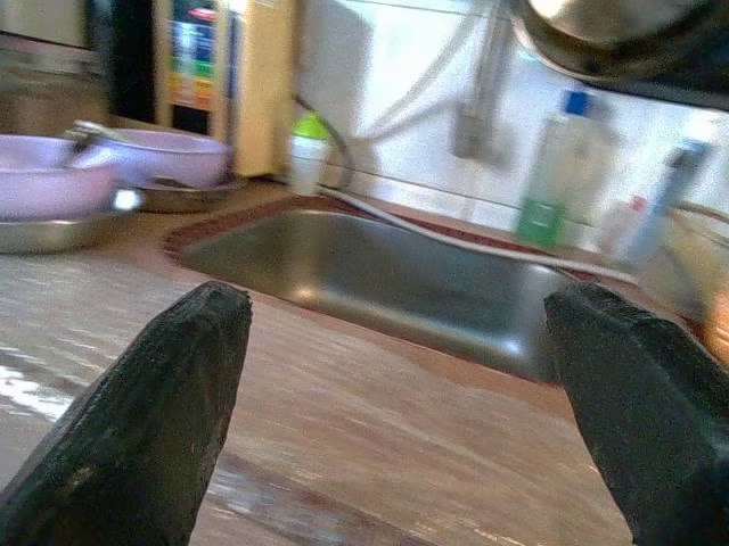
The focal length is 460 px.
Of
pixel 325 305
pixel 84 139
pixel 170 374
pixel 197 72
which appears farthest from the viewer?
pixel 325 305

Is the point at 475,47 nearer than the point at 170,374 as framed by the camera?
No

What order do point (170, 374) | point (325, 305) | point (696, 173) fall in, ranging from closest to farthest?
1. point (170, 374)
2. point (696, 173)
3. point (325, 305)

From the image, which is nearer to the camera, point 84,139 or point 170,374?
point 170,374

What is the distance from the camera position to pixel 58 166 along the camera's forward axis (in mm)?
417

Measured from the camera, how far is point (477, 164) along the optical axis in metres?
0.662

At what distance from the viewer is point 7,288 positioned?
11.44 inches

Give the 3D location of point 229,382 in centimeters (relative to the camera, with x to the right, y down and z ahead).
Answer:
(-2.6, 2.2, 8.7)

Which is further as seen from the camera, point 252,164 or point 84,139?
point 252,164

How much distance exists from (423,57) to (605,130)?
265 mm

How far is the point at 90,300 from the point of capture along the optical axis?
0.291 m

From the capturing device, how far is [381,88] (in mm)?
677

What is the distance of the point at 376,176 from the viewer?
2.347ft

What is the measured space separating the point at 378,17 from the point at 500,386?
0.572 metres

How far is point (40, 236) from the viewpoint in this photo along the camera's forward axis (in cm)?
32.7

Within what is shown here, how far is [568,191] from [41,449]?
0.628 m

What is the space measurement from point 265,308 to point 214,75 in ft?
1.309

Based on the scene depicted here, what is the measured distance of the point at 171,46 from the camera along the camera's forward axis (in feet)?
1.918

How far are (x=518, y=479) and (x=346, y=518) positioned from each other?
8.2 cm

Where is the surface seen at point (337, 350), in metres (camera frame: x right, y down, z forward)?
(-0.016, 0.051, 0.279)

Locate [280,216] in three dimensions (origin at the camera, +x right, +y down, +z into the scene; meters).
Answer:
(-0.110, -0.067, 0.607)

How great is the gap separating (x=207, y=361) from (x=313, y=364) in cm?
18.9

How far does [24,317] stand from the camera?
26.4cm
